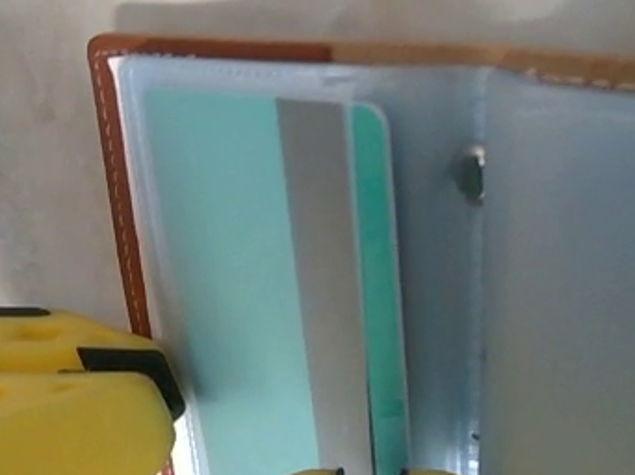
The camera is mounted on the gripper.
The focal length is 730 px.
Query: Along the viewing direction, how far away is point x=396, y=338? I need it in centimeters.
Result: roughly 9.1 cm
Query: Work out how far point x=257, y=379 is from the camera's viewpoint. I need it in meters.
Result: roughly 0.119 m
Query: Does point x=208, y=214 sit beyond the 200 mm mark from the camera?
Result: nope
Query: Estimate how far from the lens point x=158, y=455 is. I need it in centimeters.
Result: roughly 12.8 cm
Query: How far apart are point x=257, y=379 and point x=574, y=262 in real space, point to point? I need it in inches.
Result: roughly 2.6 in
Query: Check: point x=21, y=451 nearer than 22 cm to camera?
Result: yep
